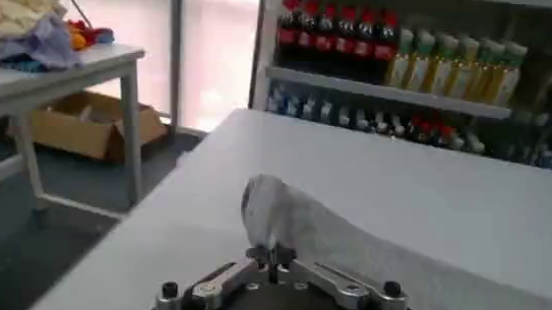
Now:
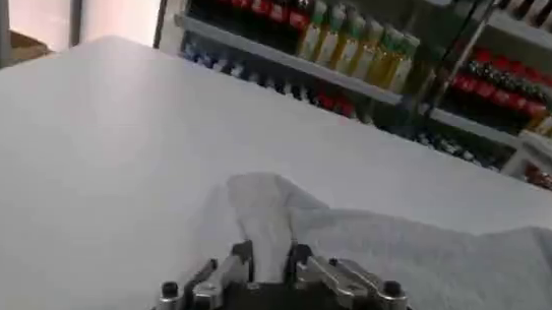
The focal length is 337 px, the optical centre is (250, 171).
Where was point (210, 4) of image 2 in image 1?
[297, 52]
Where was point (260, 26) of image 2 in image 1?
[346, 64]
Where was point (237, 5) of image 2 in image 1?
[322, 49]
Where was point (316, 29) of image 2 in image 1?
[404, 57]
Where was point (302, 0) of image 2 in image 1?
[386, 32]
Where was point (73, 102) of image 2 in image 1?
[236, 179]
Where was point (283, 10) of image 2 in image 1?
[367, 45]
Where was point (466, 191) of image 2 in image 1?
out of view
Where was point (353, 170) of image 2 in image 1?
[487, 211]
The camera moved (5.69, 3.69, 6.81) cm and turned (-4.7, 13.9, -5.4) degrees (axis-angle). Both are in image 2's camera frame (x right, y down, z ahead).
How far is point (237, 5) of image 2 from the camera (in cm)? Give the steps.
In image 1: (322, 49)
Lens distortion: small
Corrected for the turn = (322, 49) rotated by (4.7, -13.9, 5.4) degrees = (253, 24)
Shift in y = 24 − 5 = 19 px
Pixels from centre = 24 − 171 = -147 px
Depth = (focal length × move down − pixels from centre × move ahead) / shift = (337 × 3.69 − (-147) × 6.81) / 19 = (1243.53 − (-1001.07)) / 19 = 2244.6 / 19 = 118.1 cm
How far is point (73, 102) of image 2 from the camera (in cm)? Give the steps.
In image 1: (236, 179)
Lens distortion: small
Corrected for the turn = (236, 179) rotated by (4.7, -13.9, 5.4) degrees = (152, 146)
Shift in x = 152 − 73 = 79 px
Pixels from centre = 152 − 250 = -98 px
Depth = (focal length × move right − pixels from centre × move ahead) / shift = (337 × 5.69 − (-98) × 6.81) / 79 = (1917.53 − (-667.38)) / 79 = 2584.91 / 79 = 32.7 cm
